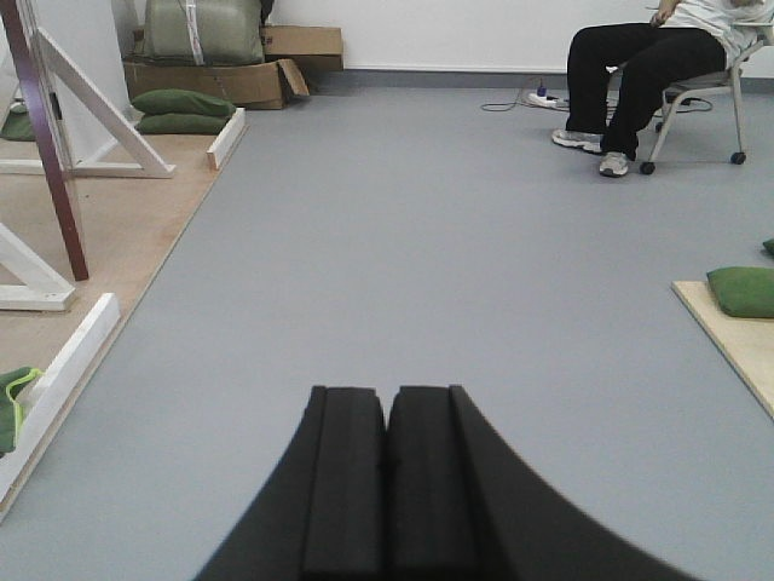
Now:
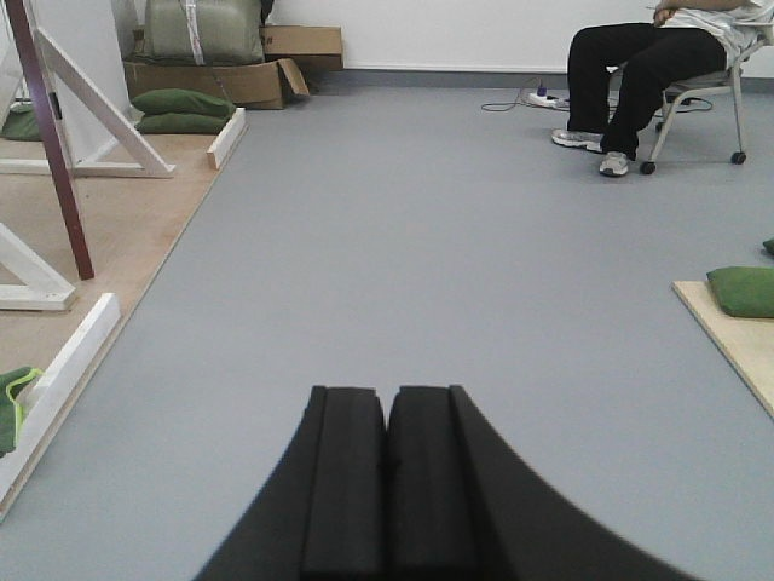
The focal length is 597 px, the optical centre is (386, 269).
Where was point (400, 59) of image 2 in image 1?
[400, 60]
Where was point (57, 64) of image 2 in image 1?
[57, 65]
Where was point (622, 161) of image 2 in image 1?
[622, 161]
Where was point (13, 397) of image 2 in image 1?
[13, 397]
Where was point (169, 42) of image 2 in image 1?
[169, 43]
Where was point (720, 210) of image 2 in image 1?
[719, 210]
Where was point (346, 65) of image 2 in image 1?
[346, 66]
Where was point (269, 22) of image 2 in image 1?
[268, 22]
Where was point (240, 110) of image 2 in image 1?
[239, 111]
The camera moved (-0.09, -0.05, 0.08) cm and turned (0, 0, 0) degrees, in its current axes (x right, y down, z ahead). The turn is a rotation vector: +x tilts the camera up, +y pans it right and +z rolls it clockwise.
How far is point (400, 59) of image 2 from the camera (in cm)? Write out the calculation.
Same point in image 1: (400, 60)
Lens distortion: small
Without the rotation = (400, 60) rotated by (0, 0, 0) degrees = (400, 60)
Disparity in y = 60 - 59 = 1 px, too small to triangulate
Estimated depth ~ 384.2 cm
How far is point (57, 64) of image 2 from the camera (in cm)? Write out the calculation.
Same point in image 1: (57, 65)
Lens distortion: small
Without the rotation = (57, 65) rotated by (0, 0, 0) degrees = (57, 65)
Disparity in y = 65 - 64 = 1 px, too small to triangulate
Estimated depth ~ 226.1 cm
